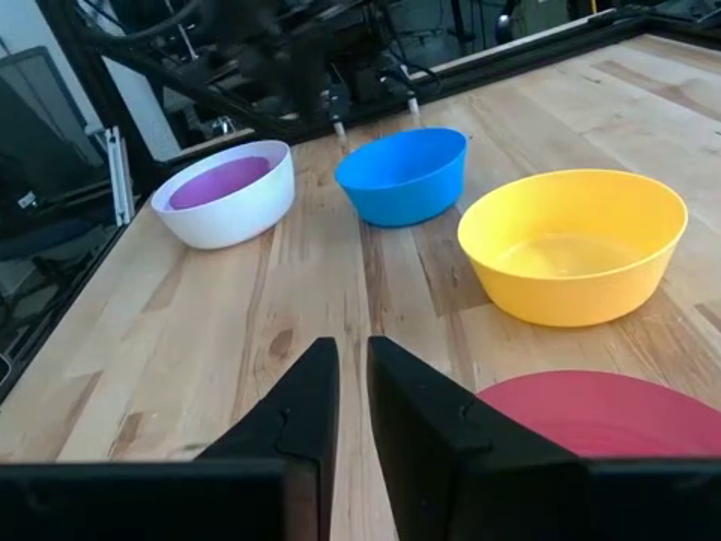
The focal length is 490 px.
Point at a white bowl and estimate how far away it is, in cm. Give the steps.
Location: (223, 223)
Endpoints: (168, 228), (291, 166)
Size in the image = √((291 - 168)² + (228 - 166)²) = 138 px
Real size ≈ 14.4 cm
Distance from the camera = focal length · real size / size in the image = 490 · 14.4 / 138 = 51.1 cm
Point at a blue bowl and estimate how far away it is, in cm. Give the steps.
Location: (397, 196)
Endpoints: (349, 197), (464, 159)
Size in the image = √((464 - 349)² + (197 - 159)²) = 121 px
Real size ≈ 10.1 cm
Distance from the camera = focal length · real size / size in the image = 490 · 10.1 / 121 = 40.9 cm
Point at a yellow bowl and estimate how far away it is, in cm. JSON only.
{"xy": [570, 235], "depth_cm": 34.0}
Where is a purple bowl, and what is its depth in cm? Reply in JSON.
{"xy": [236, 173], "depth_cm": 61.1}
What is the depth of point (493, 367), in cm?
27.7
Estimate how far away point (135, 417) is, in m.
0.339
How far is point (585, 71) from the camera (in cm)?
60.0
